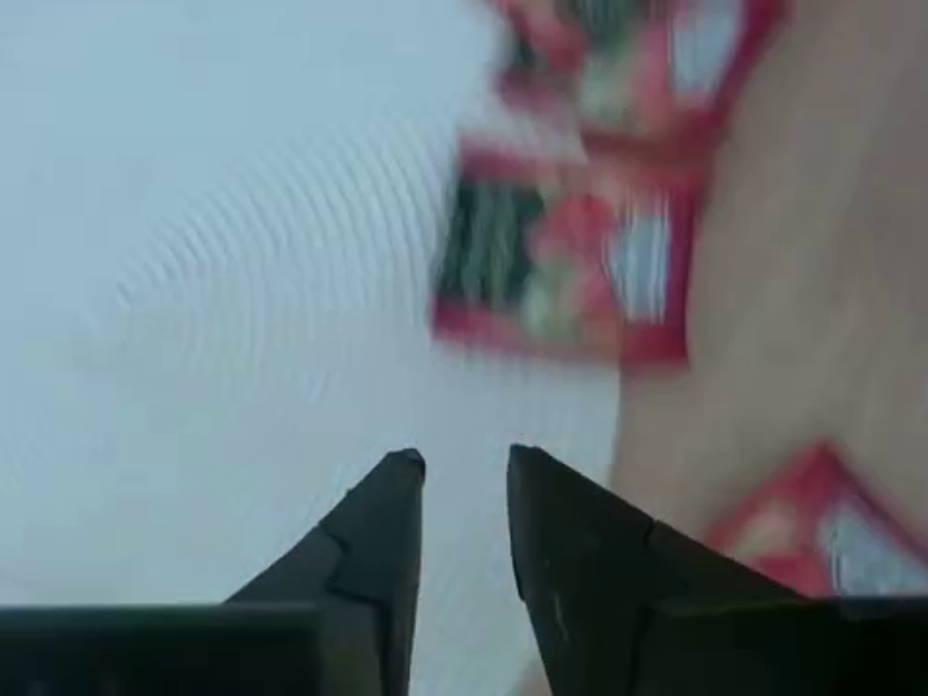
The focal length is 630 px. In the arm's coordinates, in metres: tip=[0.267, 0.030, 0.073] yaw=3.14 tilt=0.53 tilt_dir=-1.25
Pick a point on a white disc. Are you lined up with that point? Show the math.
White disc: at (66, 329)
Where the gripper would land: (484, 456)
Offset right in the image ≈ -0.150 m
Offset up in the image ≈ 0.047 m
Image right, in the arm's axes = (cos(yaw), sin(yaw)) = (cos(3.14), sin(3.14)) = (-1.000, 0.002)
Image up, in the arm's axes = (-sin(yaw), cos(yaw)) = (-0.002, -1.000)
Move = offset right × image right + offset up × image up = -0.150 × (-1.000, 0.002) + 0.047 × (-0.002, -1.000) = (0.150, -0.047) m
Target = tip + move = (0.267, 0.030) + (0.150, -0.047) = (0.417, -0.017) m
Distance to move = √(0.150² + (-0.047)²) = 0.157 m
Lined up (within 0.02 m)? 0.157 ≥ 0.02, so no
